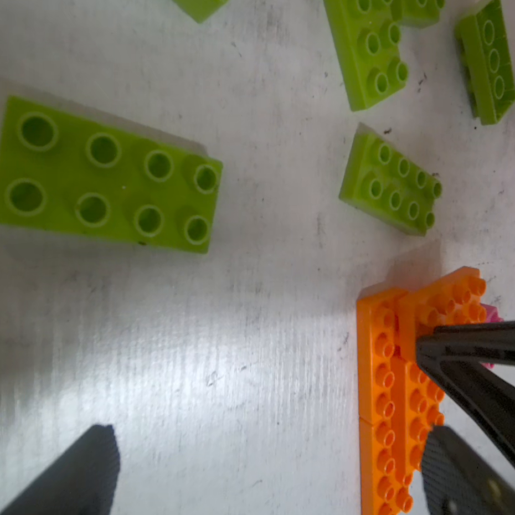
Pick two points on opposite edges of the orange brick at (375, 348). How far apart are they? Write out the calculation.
True size ≈ 6.6 cm
Endpoints: (368, 422), (382, 292)
Apparent size = √((382 - 368)² + (422 - 292)²) = 131 px
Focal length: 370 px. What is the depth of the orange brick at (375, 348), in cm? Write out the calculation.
Depth = focal length · true size / apparent size = 370 · 6.6 / 131 = 18.6 cm
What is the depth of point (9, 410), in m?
0.108
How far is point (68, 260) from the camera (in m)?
0.113
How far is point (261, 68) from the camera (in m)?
0.145
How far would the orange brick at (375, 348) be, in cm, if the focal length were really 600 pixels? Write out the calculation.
Depth = focal length · true size / apparent size = 600 · 6.6 / 131 = 30.2 cm
